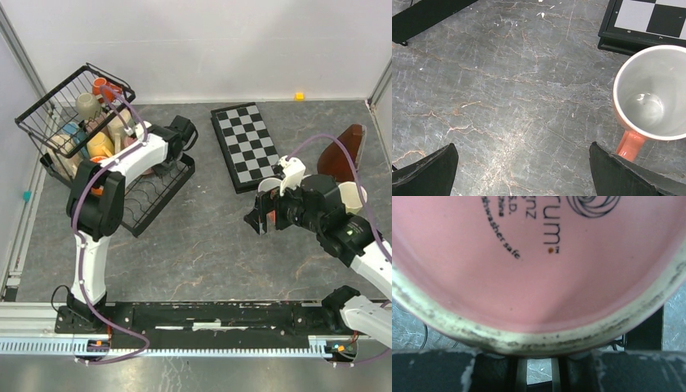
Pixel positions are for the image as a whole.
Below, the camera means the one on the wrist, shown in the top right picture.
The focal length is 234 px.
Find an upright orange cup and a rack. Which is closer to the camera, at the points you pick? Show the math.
Upright orange cup: pixel (667, 92), depth ≈ 26.0 cm
Rack: pixel (406, 17), depth ≈ 33.6 cm
Comparison: 26.0 < 33.6
Closer to the camera: upright orange cup
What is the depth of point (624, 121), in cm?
20.2
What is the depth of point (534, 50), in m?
0.343
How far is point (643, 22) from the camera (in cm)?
26.9
